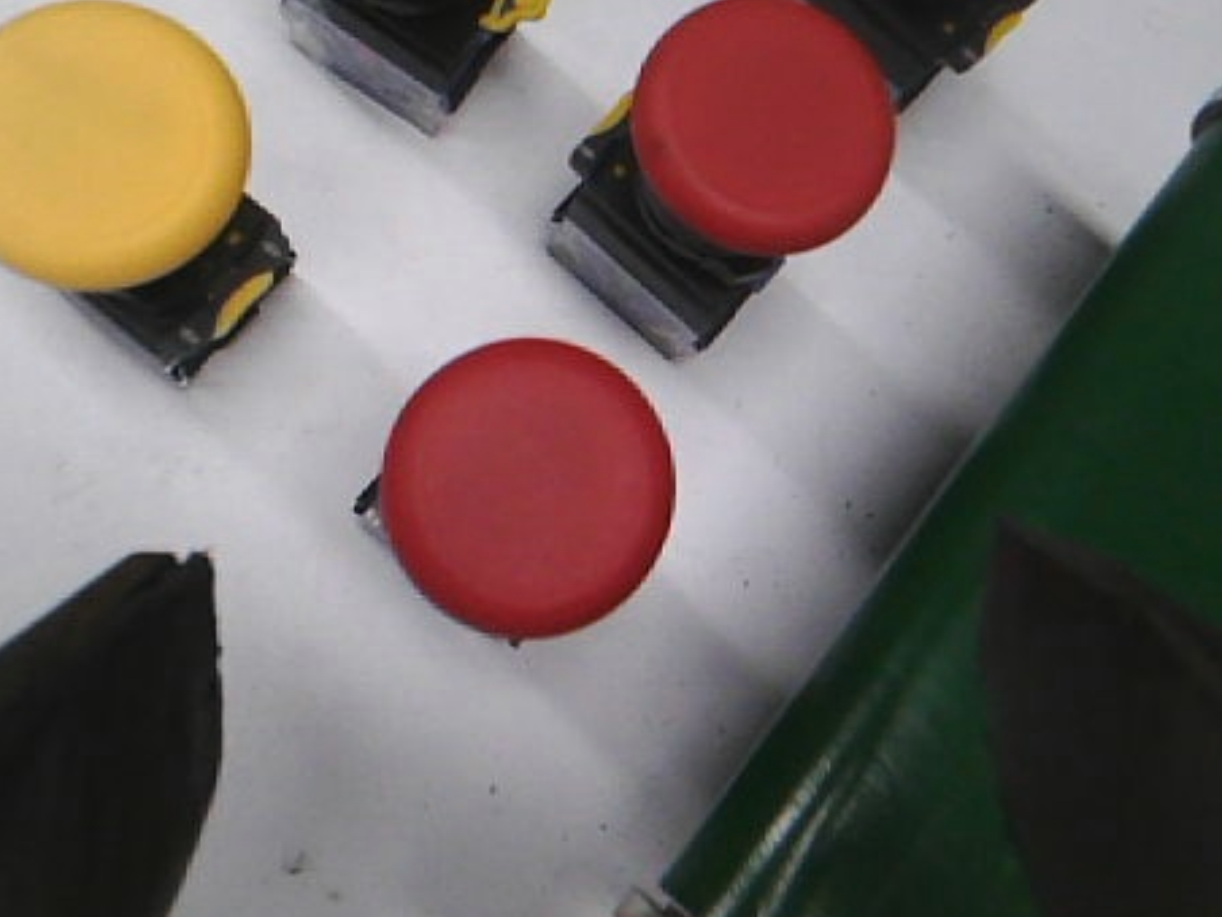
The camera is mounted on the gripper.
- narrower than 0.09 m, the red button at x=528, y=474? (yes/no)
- yes
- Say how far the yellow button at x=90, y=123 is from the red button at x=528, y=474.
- It's about 0.071 m.
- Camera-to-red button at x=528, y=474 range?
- 0.168 m, roughly.
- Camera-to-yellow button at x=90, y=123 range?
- I'd say 0.168 m.
